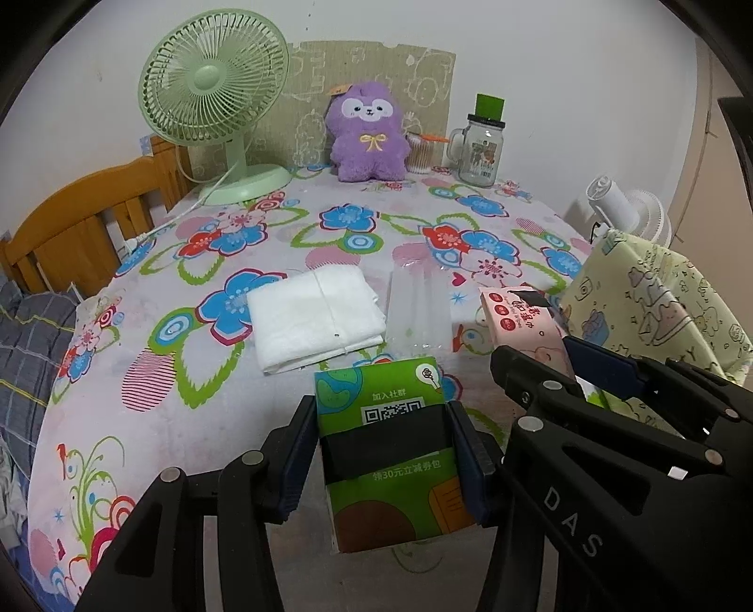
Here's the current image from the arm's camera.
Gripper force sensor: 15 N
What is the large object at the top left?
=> A green electric fan
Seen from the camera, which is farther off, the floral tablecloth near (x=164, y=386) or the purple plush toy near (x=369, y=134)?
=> the purple plush toy
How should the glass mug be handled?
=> Gently, keeping it upright
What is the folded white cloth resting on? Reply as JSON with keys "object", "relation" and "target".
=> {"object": "folded white cloth", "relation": "on", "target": "floral tablecloth"}
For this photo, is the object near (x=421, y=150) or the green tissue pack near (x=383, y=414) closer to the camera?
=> the green tissue pack
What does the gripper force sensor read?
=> The gripper force sensor reads 15 N.
